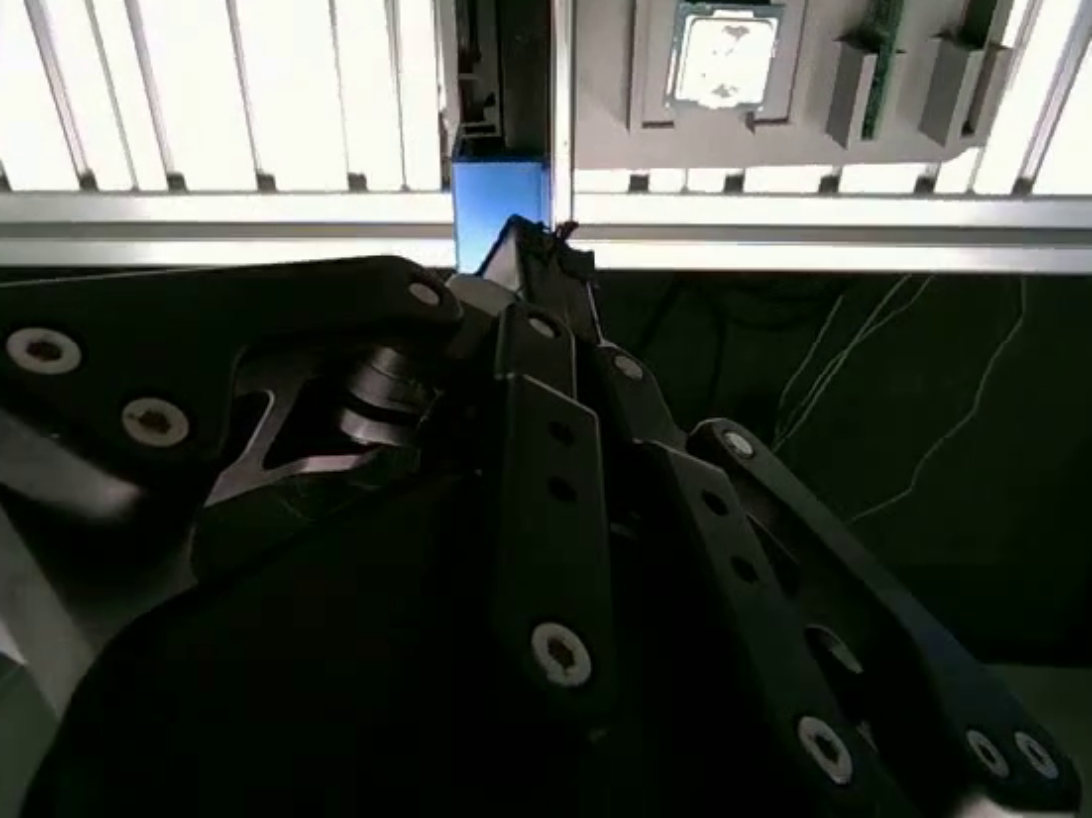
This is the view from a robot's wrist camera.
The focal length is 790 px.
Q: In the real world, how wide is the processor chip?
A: 36 mm
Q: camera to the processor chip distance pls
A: 279 mm
